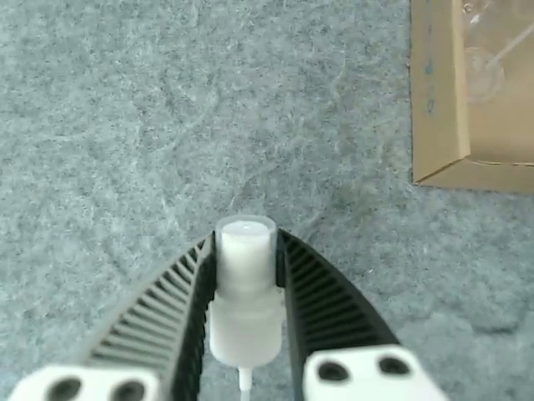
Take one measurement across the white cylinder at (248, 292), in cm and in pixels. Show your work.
Actual size ≈ 2.1 cm
Edges: (216, 291), (279, 294)
Size in the image = √((279 − 216)² + (294 − 291)²) = 63 px
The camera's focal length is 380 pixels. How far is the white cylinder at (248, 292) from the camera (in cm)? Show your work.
Depth = focal length × actual size / size in the image = 380 × 2.1 / 63 = 12.7 cm
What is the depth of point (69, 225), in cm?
20.3
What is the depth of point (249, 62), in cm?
22.5
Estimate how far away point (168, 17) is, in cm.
23.0
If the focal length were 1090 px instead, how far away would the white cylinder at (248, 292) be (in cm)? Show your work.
Depth = focal length × actual size / size in the image = 1090 × 2.1 / 63 = 36.3 cm
